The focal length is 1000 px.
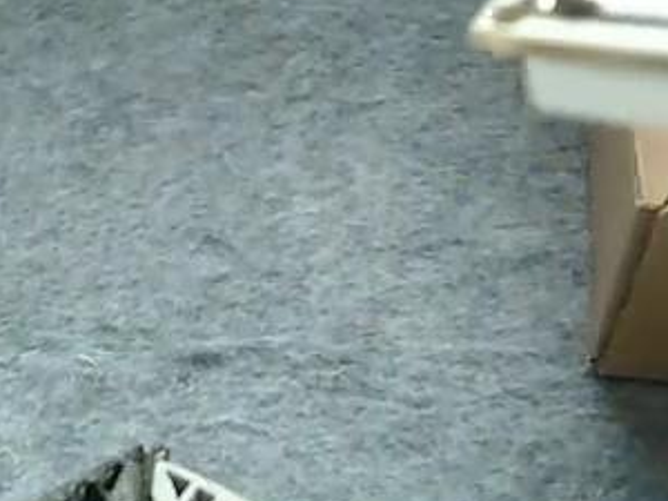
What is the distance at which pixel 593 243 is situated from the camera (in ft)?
0.757

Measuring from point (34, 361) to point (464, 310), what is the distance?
9.7 cm

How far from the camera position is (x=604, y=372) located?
210mm

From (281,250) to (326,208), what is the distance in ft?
0.054

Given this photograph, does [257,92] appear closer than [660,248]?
No

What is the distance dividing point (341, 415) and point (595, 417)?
5.0 cm

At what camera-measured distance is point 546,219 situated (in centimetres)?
24.0

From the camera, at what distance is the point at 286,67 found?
0.917 feet

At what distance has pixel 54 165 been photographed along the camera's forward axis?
0.261 meters

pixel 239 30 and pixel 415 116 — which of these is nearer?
pixel 415 116

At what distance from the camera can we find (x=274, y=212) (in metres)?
0.246

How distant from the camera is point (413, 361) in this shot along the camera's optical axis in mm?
217

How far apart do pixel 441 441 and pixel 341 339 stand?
3.2 cm

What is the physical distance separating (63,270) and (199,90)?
0.068 metres

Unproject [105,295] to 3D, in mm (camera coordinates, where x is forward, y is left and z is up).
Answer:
(233, 54, -10)

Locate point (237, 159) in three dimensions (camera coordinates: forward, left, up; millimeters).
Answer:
(259, 25, 23)

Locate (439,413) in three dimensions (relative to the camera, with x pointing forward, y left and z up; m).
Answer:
(0.209, -0.022, -0.034)

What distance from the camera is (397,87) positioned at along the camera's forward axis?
0.272 metres

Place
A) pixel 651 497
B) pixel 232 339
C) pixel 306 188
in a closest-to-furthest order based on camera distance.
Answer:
pixel 651 497, pixel 232 339, pixel 306 188

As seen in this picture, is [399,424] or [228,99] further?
[228,99]

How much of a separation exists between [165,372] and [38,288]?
4.2cm

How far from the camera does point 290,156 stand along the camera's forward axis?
0.846ft

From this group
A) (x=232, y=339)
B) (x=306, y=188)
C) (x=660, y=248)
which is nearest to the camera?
(x=660, y=248)
